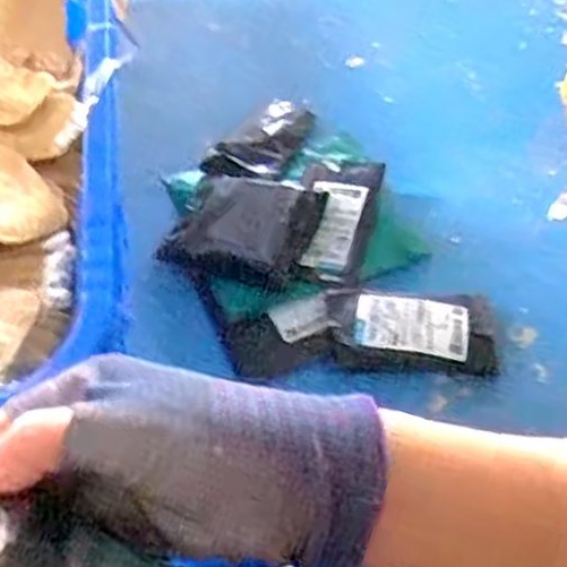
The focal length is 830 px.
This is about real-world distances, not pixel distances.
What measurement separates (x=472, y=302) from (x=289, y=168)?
1.108 ft

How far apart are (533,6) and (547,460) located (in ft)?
4.539

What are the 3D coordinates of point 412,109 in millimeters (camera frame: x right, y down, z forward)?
(210, -284, 1346)

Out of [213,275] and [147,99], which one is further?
[147,99]

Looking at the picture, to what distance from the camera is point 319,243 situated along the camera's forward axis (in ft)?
3.522

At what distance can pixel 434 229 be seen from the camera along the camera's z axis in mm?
1122

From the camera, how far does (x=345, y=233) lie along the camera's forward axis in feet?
3.549

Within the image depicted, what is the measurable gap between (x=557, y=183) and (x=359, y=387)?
44.2cm

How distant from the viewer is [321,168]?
1.173m

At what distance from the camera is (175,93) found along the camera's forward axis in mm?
1478

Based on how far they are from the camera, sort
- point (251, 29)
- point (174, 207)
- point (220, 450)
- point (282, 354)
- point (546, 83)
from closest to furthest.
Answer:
point (220, 450) < point (282, 354) < point (174, 207) < point (546, 83) < point (251, 29)

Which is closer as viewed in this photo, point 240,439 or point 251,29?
point 240,439

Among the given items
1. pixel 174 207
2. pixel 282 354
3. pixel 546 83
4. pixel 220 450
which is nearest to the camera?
pixel 220 450

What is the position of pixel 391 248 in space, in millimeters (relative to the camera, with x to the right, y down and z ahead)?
(139, -46, 1084)

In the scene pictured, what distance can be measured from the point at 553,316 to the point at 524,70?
0.542 meters

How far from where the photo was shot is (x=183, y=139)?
58.80 inches

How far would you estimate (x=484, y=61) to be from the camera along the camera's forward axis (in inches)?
56.17

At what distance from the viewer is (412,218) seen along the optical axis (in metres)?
1.130

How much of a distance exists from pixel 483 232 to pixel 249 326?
36.1 cm

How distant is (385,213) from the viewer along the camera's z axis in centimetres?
112.2

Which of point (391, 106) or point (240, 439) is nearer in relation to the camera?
point (240, 439)

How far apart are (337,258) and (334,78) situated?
0.478 meters

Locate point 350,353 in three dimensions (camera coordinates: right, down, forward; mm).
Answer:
(78, 82, 987)
